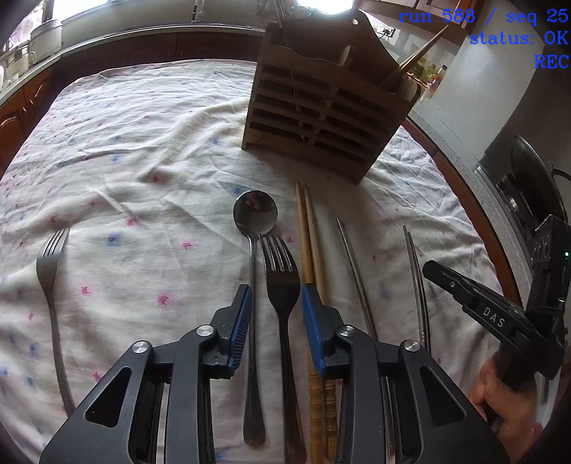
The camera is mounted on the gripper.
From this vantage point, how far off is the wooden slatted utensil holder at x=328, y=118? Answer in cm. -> 18.3
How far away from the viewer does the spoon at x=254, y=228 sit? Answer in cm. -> 16.5
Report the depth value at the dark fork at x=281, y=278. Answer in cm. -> 13.7
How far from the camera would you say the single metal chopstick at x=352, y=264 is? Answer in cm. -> 17.4
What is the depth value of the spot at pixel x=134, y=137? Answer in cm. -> 19.0
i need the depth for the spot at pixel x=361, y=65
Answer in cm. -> 17.0
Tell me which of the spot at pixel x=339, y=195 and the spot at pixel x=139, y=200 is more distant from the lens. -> spot at pixel x=339, y=195
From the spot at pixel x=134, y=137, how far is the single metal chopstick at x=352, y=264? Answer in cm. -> 25.6
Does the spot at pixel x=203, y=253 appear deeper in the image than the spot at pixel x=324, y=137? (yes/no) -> No.
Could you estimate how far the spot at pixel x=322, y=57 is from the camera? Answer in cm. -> 17.1
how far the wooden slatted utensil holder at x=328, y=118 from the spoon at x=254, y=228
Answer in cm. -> 12.5
